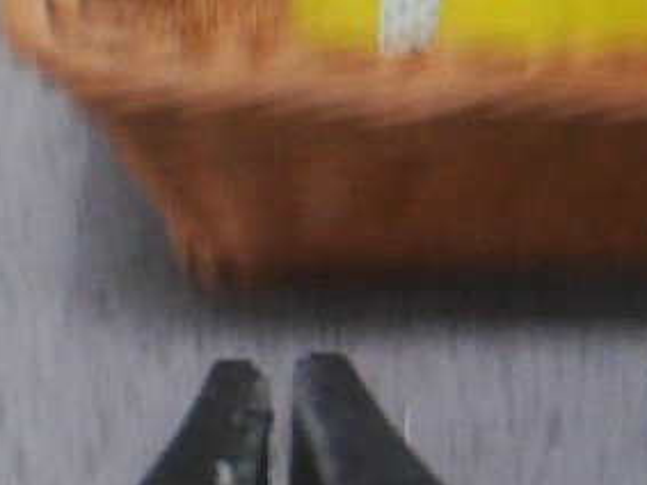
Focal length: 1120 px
- Can you tell how far the brown basket at <504, 158> is from the camera?
(A) 45.4 centimeters
(B) 68.2 centimeters
(C) 30.2 centimeters
(D) 20.0 centimeters
- (D)
- How far into the scene is the spot at pixel <600, 392>, counting from the camera?
(A) 21.8 centimeters
(B) 15.3 centimeters
- (A)
- Looking at this photo, what's the depth of the spot at pixel <638, 392>?
(A) 41.7 centimeters
(B) 21.9 centimeters
(C) 79.4 centimeters
(D) 151.3 centimeters
- (B)
